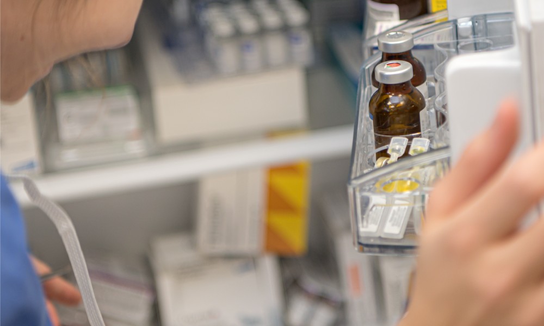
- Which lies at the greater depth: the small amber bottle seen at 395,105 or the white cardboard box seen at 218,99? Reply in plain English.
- The white cardboard box is further.
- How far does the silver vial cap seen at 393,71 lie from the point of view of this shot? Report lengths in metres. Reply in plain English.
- Depth: 0.520 m.
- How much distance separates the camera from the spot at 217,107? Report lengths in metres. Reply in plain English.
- About 1.088 m.
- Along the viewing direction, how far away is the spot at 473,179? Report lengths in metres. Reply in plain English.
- It's 0.393 m away.
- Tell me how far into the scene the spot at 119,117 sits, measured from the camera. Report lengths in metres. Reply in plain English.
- 1.097 m from the camera.
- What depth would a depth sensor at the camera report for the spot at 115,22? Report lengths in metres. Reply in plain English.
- Looks like 0.574 m.
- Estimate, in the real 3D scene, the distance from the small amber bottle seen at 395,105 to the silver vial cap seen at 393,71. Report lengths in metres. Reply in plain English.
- My estimate is 0.022 m.
